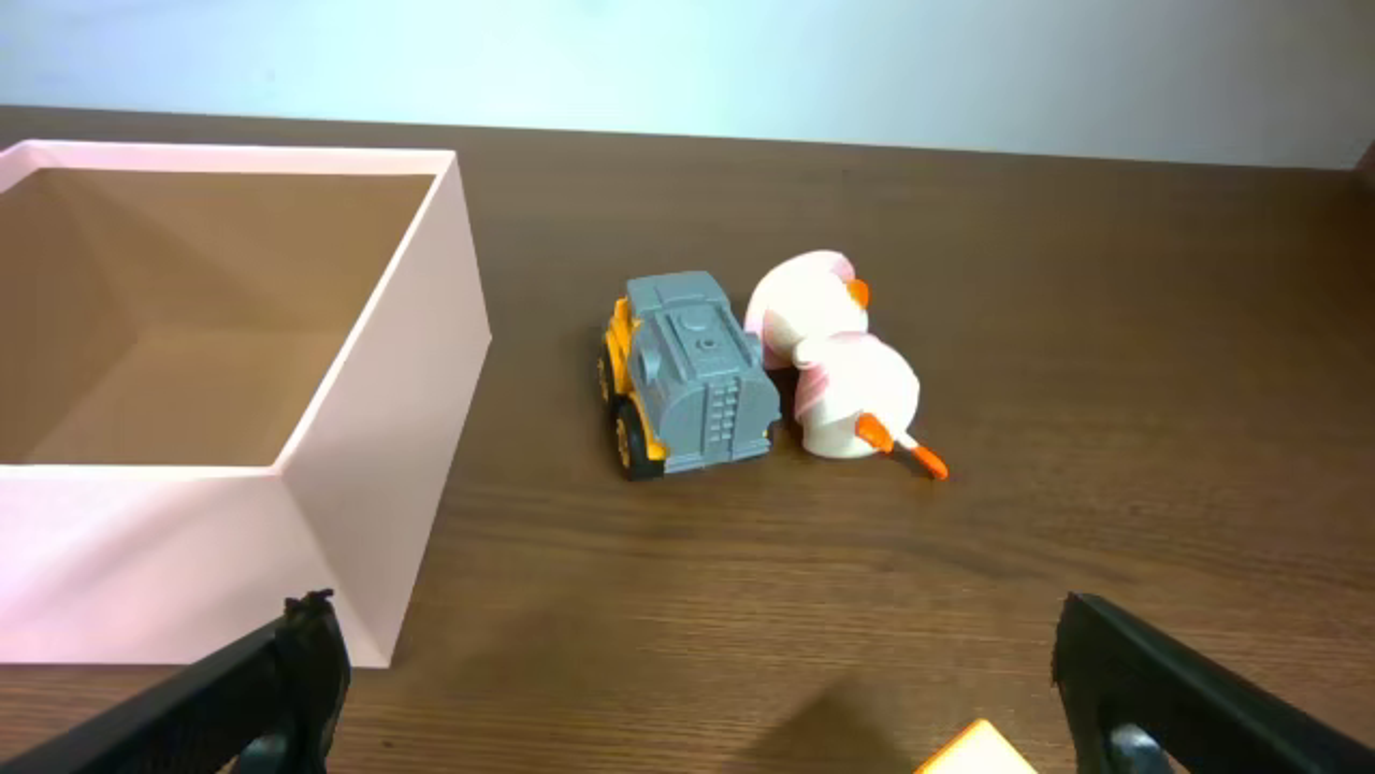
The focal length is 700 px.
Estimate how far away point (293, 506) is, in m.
0.179
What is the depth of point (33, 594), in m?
0.200
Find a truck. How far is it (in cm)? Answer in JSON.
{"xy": [684, 403], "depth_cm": 25.7}
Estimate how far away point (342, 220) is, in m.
0.322
